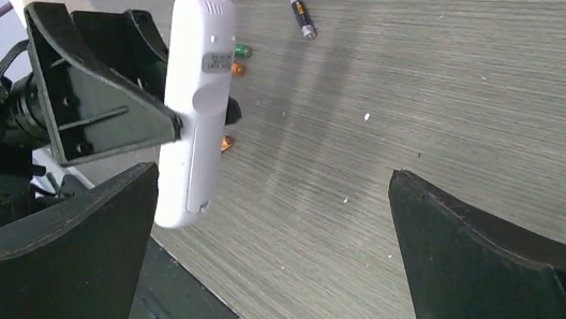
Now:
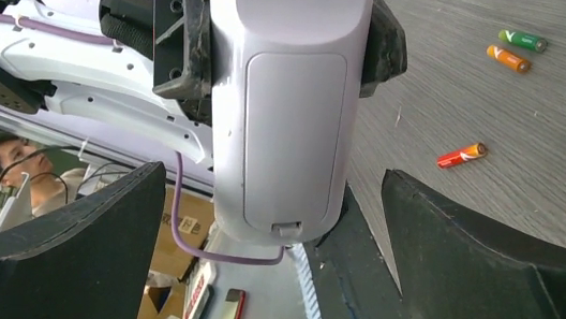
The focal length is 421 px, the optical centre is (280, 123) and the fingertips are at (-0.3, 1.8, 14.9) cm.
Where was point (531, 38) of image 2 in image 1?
[240, 47]
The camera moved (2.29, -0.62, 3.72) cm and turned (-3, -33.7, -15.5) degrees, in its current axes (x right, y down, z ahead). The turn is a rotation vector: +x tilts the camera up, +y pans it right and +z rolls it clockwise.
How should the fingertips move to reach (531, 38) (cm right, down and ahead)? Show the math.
Match in image 1: (240, 47)
Lens distortion: small
With the camera's turn undone = (240, 47) rotated by (3, 33.7, 15.5) degrees = (535, 39)
Shift in x = 535 - 531 = 4 px, too small to triangulate
Estimated depth: about 30.6 cm
Right of the camera: about 18.4 cm
Down from the camera: about -6.2 cm
From the fingertips = (right, down, depth) - fingertips = (18.4, -6.2, 30.6) - (-0.3, 1.8, 14.9) = (18.7, -8.0, 15.7) cm
Between the fingers? no
